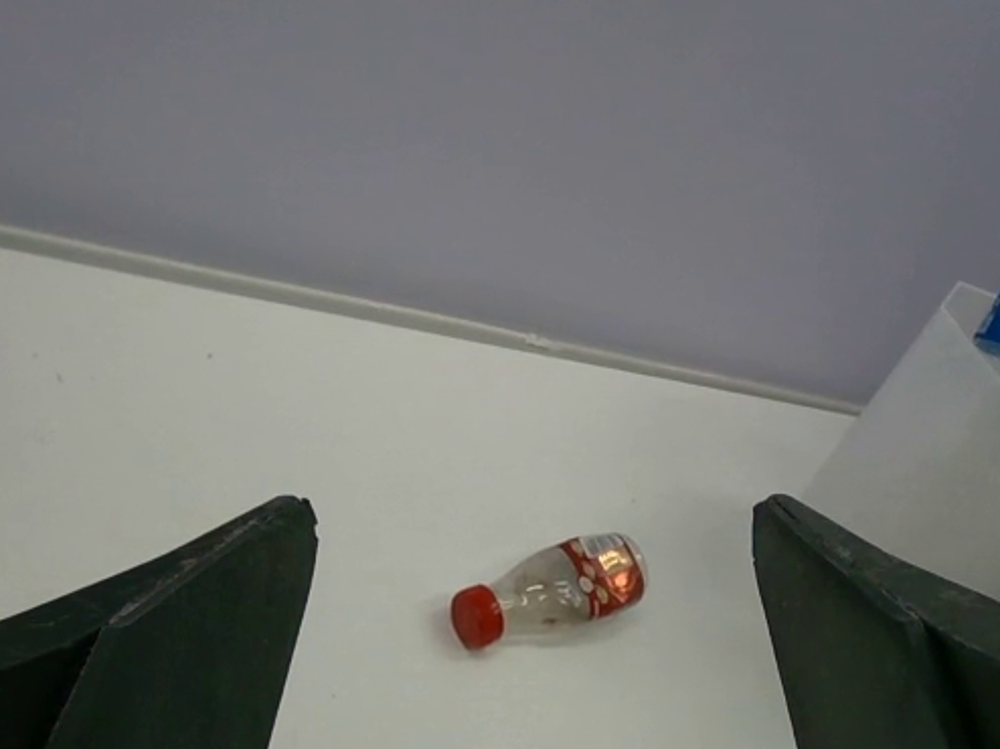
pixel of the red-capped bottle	column 555, row 588
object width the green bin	Green bin not visible.
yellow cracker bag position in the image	Not in the image.
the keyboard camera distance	No keyboard in view.
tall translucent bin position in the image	column 964, row 470
